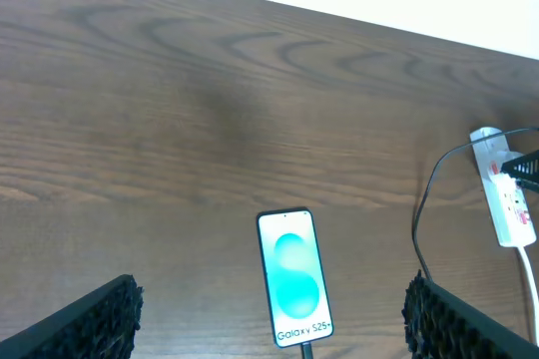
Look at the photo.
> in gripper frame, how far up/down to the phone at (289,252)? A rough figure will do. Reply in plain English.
It's 0.19 metres down in the gripper's frame.
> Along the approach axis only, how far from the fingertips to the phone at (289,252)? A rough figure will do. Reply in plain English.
The phone at (289,252) is 0.25 metres ahead.
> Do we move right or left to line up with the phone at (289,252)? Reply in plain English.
Confirmed: right.
